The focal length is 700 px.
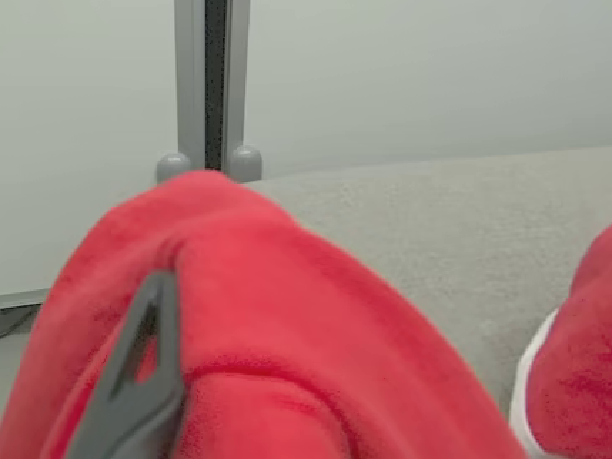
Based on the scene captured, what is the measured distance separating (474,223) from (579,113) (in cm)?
53.8

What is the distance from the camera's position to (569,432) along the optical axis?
251mm

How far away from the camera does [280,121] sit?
784 millimetres

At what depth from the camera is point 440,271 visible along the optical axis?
1.302ft

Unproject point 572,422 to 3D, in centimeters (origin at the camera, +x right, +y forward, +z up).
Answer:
(9.0, 25.0, -6.6)

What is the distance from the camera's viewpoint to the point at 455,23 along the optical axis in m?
0.787

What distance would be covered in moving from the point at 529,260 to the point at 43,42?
485 millimetres

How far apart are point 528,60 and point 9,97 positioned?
0.577m

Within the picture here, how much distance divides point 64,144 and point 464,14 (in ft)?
1.467

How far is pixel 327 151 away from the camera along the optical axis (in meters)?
0.826

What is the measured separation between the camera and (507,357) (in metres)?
0.339

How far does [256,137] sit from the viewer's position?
0.785m

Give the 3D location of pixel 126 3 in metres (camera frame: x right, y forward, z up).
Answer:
(-0.172, 0.655, 0.216)

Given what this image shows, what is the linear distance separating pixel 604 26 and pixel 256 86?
0.408 meters

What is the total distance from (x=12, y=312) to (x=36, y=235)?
0.159 m

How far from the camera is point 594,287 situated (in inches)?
10.71

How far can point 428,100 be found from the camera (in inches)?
32.78

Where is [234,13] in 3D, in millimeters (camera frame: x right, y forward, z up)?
(-73, 697, 214)
